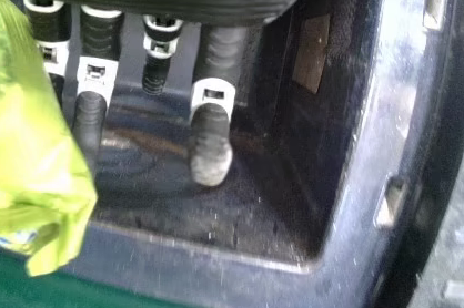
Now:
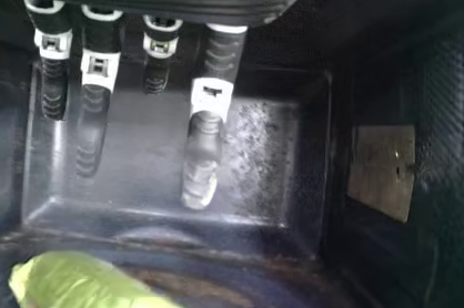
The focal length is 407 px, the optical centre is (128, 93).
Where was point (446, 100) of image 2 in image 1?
out of view
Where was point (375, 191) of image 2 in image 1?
[306, 72]
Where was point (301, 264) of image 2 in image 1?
[253, 138]
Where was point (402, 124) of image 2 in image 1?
[325, 15]
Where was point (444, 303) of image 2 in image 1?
[326, 154]
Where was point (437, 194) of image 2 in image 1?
[334, 68]
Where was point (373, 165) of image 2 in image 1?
[307, 51]
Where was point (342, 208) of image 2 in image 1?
[287, 90]
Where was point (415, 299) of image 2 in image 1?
[313, 155]
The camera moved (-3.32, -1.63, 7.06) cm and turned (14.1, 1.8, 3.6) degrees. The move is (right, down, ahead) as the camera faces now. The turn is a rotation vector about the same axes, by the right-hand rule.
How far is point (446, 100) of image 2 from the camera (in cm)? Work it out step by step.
In image 1: out of view, so can't triangulate
Depth ≈ 15.8 cm
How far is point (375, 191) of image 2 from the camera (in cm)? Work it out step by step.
In image 1: (306, 72)
Lens distortion: too large to triangulate
Depth ≈ 24.1 cm
